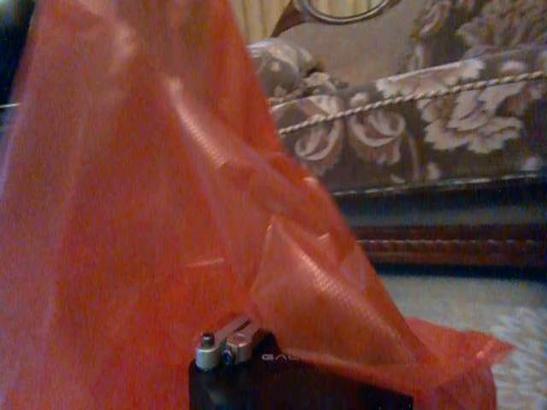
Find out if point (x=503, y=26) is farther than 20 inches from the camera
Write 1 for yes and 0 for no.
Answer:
1
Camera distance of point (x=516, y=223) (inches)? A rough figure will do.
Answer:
28 inches from the camera.
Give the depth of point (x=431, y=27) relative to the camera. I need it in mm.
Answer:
Somewhere near 1133 millimeters.
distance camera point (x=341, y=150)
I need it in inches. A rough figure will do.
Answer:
Close to 29 inches.
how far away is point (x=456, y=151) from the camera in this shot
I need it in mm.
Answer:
About 637 millimeters.
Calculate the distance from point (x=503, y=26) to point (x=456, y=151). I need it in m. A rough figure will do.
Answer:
Somewhere around 0.70 meters.
